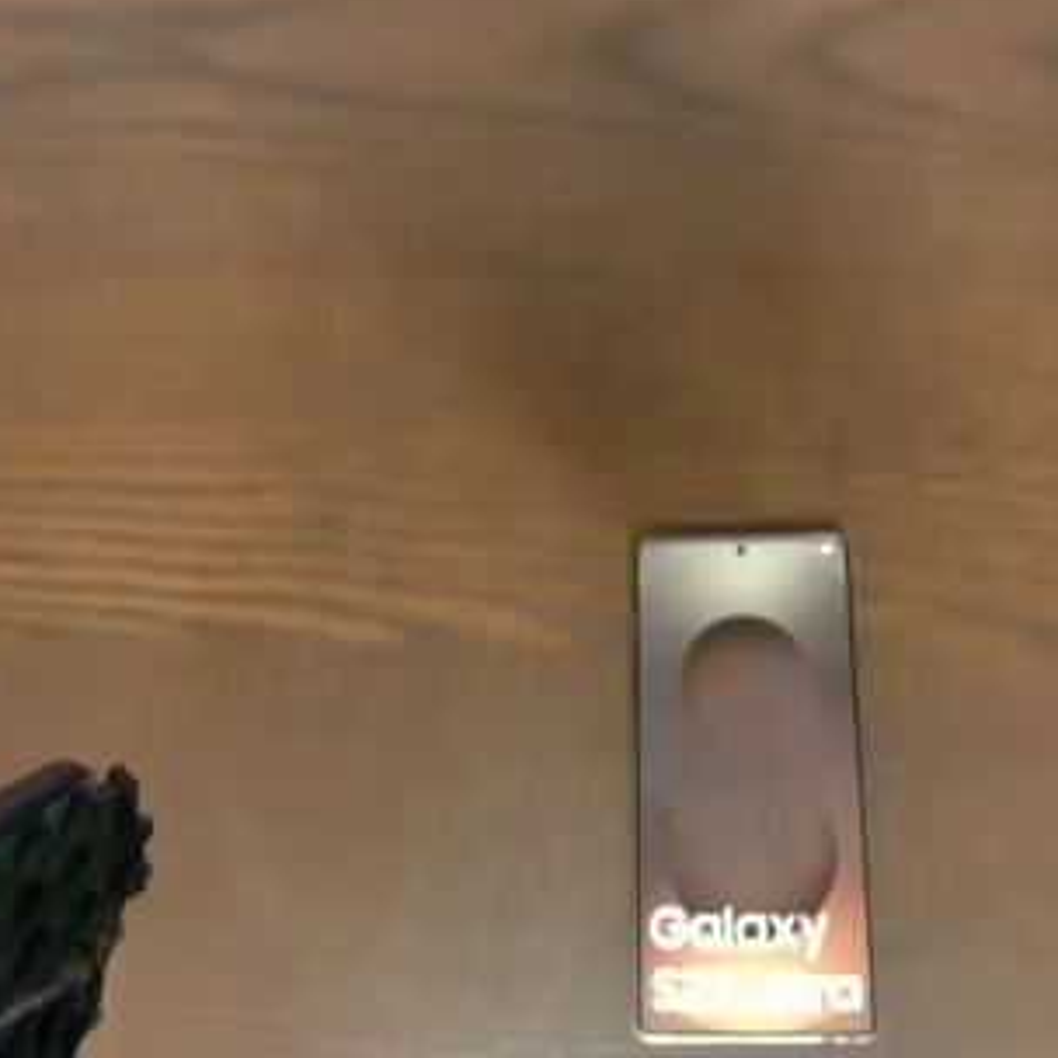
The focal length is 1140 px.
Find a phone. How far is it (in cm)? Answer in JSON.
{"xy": [753, 937], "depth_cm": 36.9}
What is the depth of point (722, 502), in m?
0.418
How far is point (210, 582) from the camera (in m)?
0.410
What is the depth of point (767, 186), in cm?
45.8
